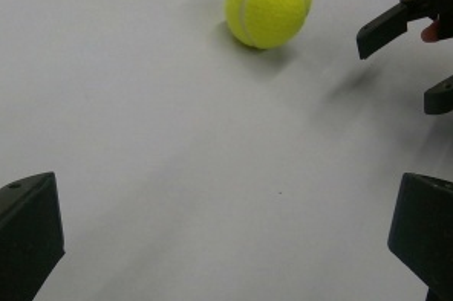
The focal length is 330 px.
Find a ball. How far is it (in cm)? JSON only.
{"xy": [267, 19], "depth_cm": 24.0}
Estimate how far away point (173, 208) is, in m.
0.196
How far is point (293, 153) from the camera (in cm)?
24.1
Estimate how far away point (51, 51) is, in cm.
22.5
